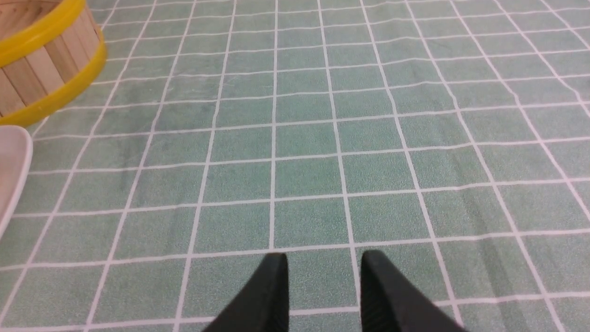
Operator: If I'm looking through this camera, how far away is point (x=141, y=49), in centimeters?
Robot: 44.5
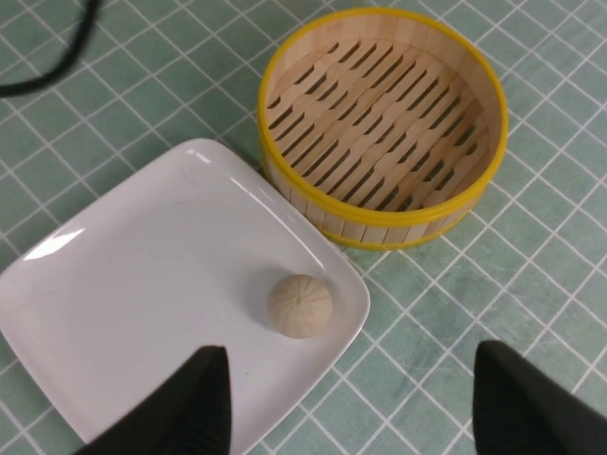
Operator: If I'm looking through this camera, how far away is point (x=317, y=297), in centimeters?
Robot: 45.8
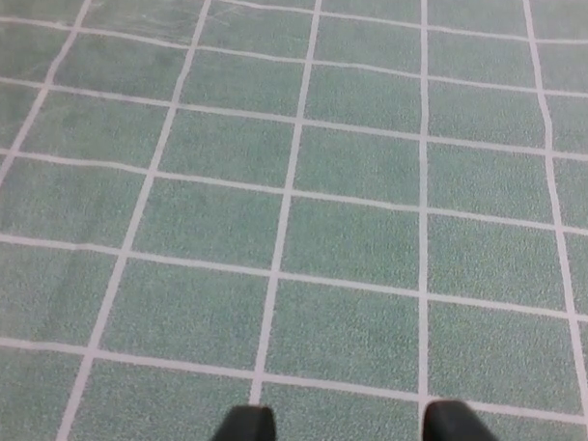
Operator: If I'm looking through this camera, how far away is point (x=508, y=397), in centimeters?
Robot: 25.5
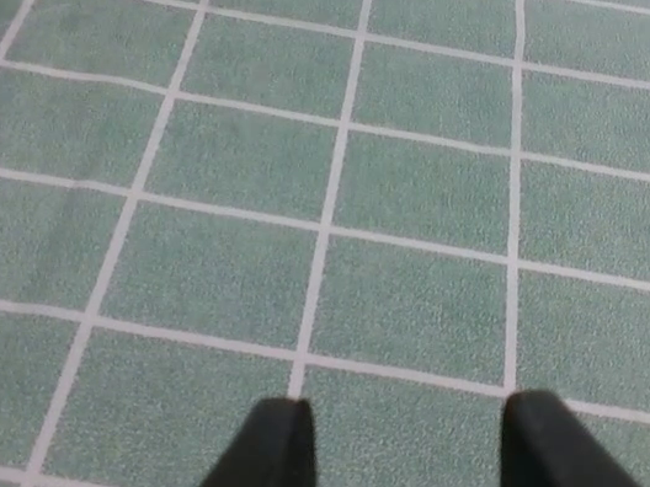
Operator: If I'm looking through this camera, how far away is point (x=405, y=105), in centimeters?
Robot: 31.7
